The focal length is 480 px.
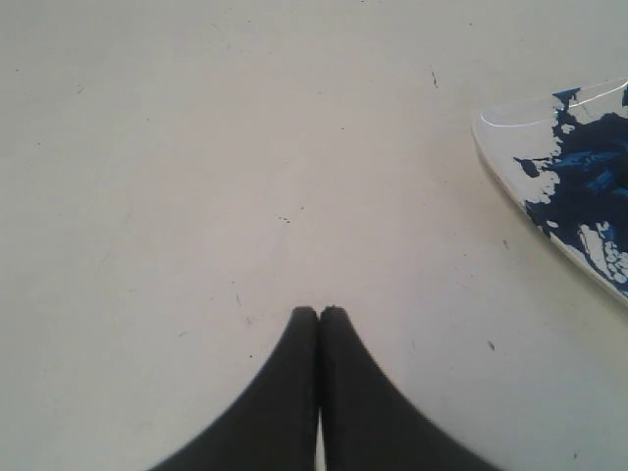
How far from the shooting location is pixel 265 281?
280mm

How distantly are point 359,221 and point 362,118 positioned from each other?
11.6cm

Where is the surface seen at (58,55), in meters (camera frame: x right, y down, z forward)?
(-0.240, -0.150, 0.461)

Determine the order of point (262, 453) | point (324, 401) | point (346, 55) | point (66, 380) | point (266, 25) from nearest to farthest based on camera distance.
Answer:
point (262, 453) → point (324, 401) → point (66, 380) → point (346, 55) → point (266, 25)

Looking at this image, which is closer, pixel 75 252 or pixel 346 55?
pixel 75 252

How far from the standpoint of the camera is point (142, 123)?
38.5cm

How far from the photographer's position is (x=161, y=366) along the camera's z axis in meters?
0.245

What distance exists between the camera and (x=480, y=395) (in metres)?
0.238

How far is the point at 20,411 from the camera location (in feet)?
0.751

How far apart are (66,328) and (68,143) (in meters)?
0.164

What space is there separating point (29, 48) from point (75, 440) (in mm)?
396

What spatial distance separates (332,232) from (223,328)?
92 millimetres

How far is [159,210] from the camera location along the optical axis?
0.317 meters

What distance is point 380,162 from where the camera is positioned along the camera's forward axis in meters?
0.357

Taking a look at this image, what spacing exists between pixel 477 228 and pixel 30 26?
48.5 cm

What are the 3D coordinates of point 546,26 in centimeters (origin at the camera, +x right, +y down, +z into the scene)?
(25.0, -20.1, 52.3)

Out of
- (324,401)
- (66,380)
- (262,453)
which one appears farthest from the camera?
(66,380)

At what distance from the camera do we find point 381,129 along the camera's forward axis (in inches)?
15.20

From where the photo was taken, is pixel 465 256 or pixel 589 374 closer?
pixel 589 374

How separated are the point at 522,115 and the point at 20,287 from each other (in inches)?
14.32

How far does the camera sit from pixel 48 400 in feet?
0.763

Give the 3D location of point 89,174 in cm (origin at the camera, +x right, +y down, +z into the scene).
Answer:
(-15.6, -2.8, 34.1)

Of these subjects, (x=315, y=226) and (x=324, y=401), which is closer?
(x=324, y=401)
